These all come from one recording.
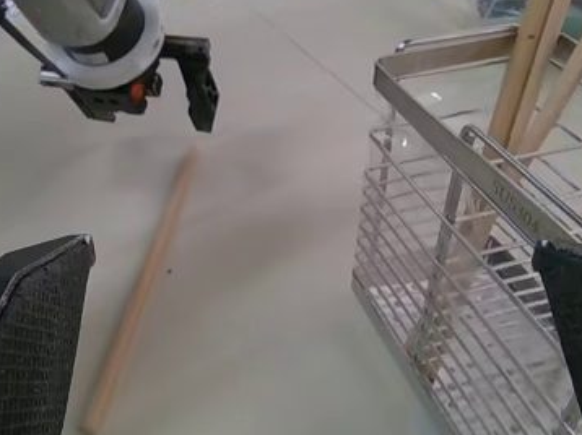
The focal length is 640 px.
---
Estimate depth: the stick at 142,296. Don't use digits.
thirty-four centimetres
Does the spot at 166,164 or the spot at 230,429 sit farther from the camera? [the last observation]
the spot at 166,164
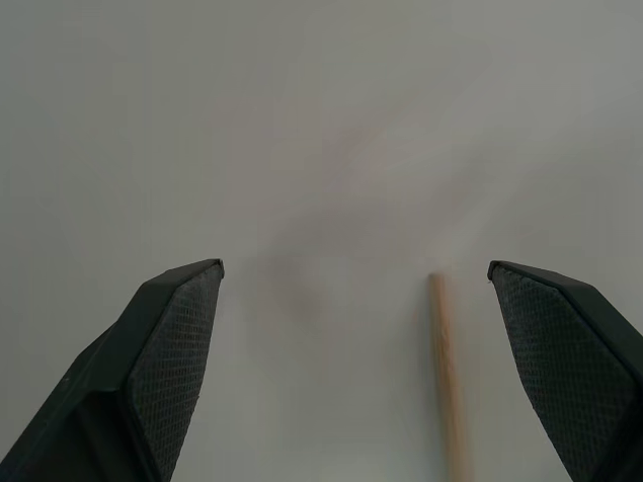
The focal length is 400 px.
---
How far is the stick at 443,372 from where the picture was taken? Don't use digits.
twelve centimetres
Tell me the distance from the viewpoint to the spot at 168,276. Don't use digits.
eight centimetres
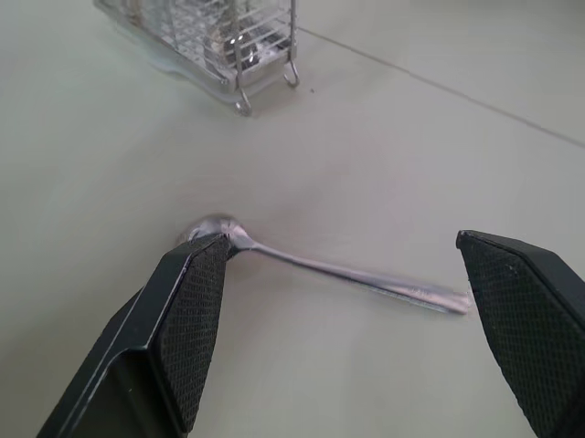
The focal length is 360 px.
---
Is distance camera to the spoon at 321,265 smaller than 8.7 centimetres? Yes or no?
no
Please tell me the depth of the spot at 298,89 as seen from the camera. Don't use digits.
thirty centimetres
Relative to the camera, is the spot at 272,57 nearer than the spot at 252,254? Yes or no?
no
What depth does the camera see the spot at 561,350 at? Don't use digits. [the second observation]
seven centimetres
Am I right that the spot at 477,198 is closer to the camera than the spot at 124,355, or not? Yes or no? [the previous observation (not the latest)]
no
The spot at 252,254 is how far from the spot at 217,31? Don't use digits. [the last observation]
nineteen centimetres
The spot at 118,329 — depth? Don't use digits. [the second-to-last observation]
six centimetres
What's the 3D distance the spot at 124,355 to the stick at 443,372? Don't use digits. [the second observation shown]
nine centimetres
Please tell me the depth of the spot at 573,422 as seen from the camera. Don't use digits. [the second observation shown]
seven centimetres
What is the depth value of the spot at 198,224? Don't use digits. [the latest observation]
twenty-two centimetres
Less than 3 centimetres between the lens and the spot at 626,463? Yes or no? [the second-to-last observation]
no
